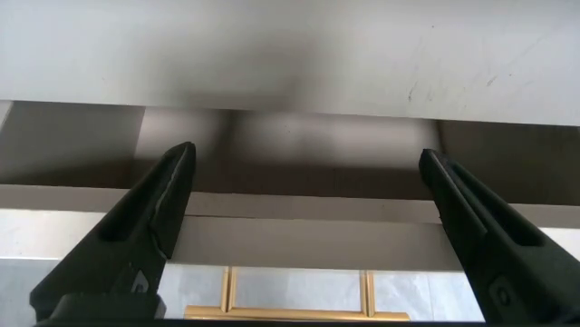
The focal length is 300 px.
Q1. What's the camera depth reading for the spot at pixel (302, 300), in mm?
A1. 571 mm

Q2. Which object, the spot at pixel (267, 161) or the spot at pixel (213, 295), has more distance to the camera?
A2. the spot at pixel (213, 295)

Q3. Could you work out the distance between the spot at pixel (344, 165) and the spot at pixel (213, 295), in mm?
A3. 419 mm

Q4. What depth would a depth sensor at the camera report for the spot at pixel (260, 167), in mm?
A4. 310 mm

Q5. Need depth of the spot at pixel (410, 150) from the camera. (Unit: mm)
A5. 319 mm

Q6. The spot at pixel (410, 150) and the spot at pixel (260, 167): distance, in mm?
A6. 163 mm

